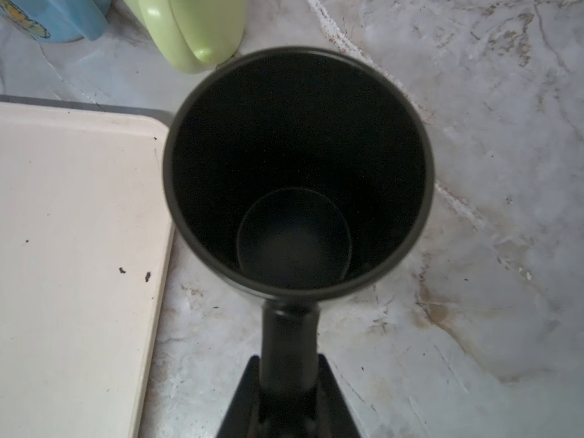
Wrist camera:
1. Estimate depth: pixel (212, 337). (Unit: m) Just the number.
0.180
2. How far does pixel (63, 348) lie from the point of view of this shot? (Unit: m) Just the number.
0.179
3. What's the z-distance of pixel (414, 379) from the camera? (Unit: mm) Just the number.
175
